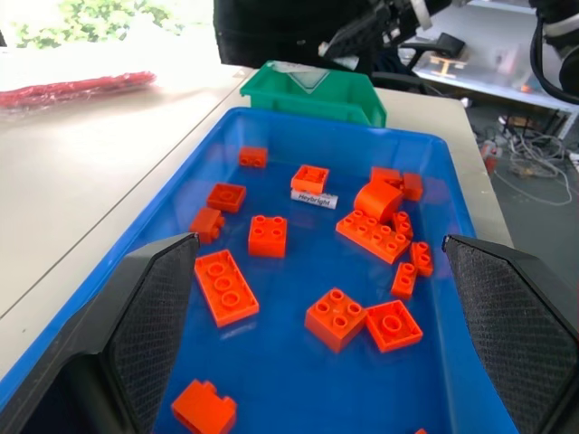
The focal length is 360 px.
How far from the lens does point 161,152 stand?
0.419 m

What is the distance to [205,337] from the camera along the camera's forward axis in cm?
22.7

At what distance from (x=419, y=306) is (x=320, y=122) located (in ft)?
0.698

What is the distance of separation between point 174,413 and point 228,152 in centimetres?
25.2

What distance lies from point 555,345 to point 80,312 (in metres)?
0.083

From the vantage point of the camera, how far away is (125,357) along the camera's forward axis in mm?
60

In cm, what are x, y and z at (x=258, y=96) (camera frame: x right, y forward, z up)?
(-3.2, 39.4, 13.8)

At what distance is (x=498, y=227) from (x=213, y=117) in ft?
1.274

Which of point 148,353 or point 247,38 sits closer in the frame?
point 148,353

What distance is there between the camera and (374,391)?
0.210 meters

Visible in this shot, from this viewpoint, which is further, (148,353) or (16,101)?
(16,101)

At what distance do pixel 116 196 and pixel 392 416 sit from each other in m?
0.299

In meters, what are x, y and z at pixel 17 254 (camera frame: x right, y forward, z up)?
(-0.214, 0.280, -0.027)

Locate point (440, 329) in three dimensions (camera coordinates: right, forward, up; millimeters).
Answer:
(103, 239, -74)

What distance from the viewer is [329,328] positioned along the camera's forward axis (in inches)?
8.76

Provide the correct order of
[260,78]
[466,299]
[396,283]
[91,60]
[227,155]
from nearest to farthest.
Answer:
1. [466,299]
2. [396,283]
3. [227,155]
4. [260,78]
5. [91,60]

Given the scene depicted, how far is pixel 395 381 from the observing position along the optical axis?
21.5 cm

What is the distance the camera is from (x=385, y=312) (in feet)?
0.793

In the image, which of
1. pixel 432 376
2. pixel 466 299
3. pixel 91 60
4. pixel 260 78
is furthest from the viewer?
pixel 91 60

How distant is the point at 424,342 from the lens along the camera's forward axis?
0.235m

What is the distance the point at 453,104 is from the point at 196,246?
65.9 centimetres

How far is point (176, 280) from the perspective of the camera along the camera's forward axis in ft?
0.276

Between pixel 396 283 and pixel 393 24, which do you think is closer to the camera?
pixel 396 283
